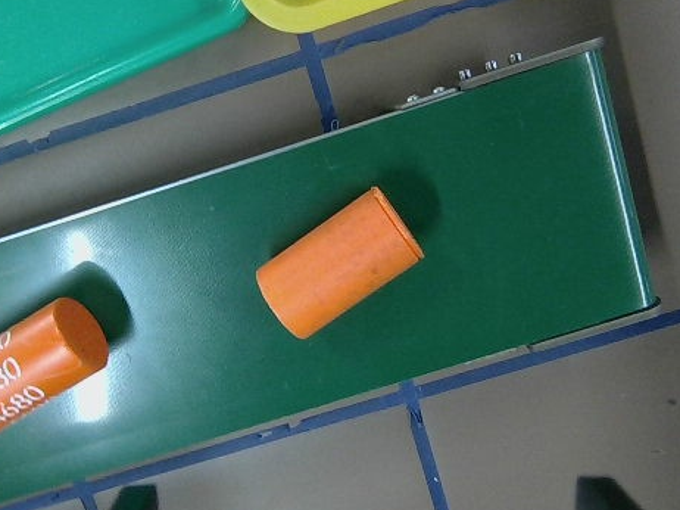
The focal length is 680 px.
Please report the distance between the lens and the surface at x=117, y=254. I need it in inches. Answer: 15.2 inches
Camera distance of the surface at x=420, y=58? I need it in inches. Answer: 17.1 inches
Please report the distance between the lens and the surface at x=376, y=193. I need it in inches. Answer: 14.3 inches
